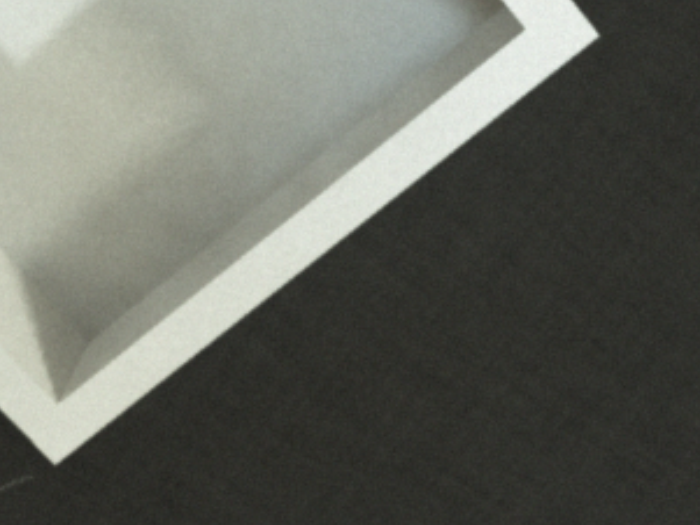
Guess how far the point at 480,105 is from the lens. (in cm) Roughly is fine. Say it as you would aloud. Eighteen centimetres
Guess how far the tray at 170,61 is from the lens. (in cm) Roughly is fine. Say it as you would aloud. Twenty centimetres
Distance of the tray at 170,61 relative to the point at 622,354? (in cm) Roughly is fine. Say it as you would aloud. Nine centimetres
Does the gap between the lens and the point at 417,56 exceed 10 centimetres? Yes
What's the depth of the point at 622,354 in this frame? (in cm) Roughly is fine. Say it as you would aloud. Twenty-two centimetres
